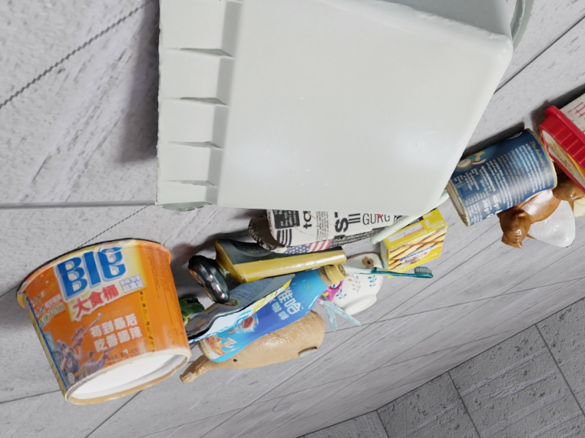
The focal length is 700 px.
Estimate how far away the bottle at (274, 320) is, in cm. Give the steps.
Opposite edges: (208, 359), (325, 278)
Actual size ≈ 18.7 cm
Size in pixels = √((325 - 208)² + (359 - 278)²) = 142 px
Distance from the camera = focal length × actual size / size in pixels = 700 × 18.7 / 142 = 92.2 cm
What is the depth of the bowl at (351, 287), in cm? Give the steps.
Opposite edges: (377, 254), (341, 308)
Actual size ≈ 9.5 cm
Size in pixels = √((377 - 341)² + (308 - 254)²) = 65 px
Distance from the camera = focal length × actual size / size in pixels = 700 × 9.5 / 65 = 102.3 cm
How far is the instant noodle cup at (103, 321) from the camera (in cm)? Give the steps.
Opposite edges: (17, 302), (171, 255)
Actual size ≈ 15.5 cm
Size in pixels = √((171 - 17)² + (302 - 255)²) = 161 px
Distance from the camera = focal length × actual size / size in pixels = 700 × 15.5 / 161 = 67.4 cm
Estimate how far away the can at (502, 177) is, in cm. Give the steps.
Opposite edges: (451, 199), (547, 154)
Actual size ≈ 12.2 cm
Size in pixels = √((547 - 451)² + (199 - 154)²) = 106 px
Distance from the camera = focal length × actual size / size in pixels = 700 × 12.2 / 106 = 80.6 cm
